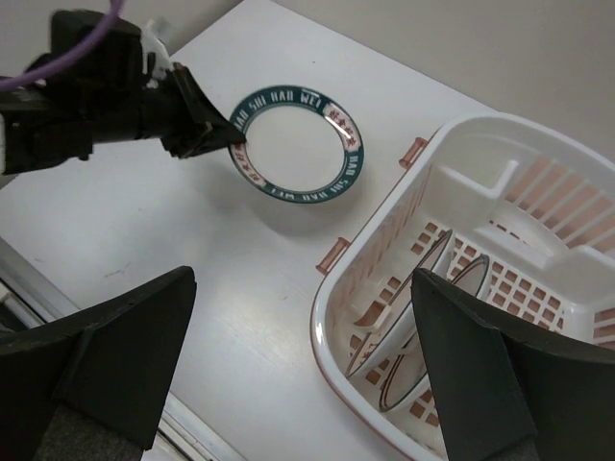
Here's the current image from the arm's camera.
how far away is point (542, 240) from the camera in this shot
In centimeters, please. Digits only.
55.7

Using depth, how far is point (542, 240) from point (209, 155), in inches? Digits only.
21.4

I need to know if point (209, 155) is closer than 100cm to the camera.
Yes

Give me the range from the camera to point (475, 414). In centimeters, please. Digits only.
8.9

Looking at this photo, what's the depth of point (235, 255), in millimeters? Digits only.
563

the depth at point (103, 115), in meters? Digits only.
0.356

